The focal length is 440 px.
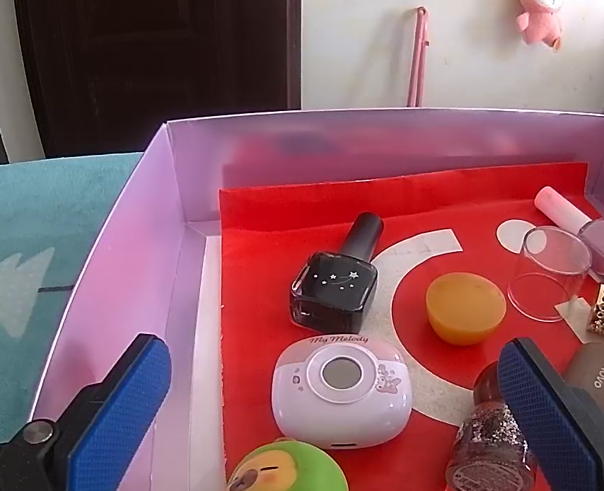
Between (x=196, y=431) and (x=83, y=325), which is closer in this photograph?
(x=83, y=325)

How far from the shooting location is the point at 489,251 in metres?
0.235

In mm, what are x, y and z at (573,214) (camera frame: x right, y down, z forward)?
(164, -17, 227)

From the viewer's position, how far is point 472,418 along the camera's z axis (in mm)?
130

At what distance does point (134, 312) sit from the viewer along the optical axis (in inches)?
6.38

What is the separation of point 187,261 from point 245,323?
0.058 m

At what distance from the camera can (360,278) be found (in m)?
0.195

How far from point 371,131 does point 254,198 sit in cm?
7.6

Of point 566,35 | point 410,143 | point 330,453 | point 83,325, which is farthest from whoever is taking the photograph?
point 566,35

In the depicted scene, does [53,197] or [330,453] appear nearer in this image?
[330,453]

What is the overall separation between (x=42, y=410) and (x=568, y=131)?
0.314 meters

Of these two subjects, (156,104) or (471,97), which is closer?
(156,104)

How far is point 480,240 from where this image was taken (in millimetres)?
242

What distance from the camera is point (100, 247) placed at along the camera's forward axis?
5.50 inches

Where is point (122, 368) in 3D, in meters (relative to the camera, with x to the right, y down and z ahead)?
(-0.042, 0.029, 0.093)

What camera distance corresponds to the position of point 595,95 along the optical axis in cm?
117.0

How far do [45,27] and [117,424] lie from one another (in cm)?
118.8

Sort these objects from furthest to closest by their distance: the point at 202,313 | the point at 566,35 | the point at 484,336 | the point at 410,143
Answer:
the point at 566,35 → the point at 410,143 → the point at 202,313 → the point at 484,336

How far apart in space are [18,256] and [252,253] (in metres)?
0.158

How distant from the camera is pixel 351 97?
3.885 ft

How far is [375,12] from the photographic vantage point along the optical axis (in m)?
1.030

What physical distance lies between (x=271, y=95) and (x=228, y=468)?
82.9 cm

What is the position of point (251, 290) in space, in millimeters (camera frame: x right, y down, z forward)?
(-25, 22, 217)
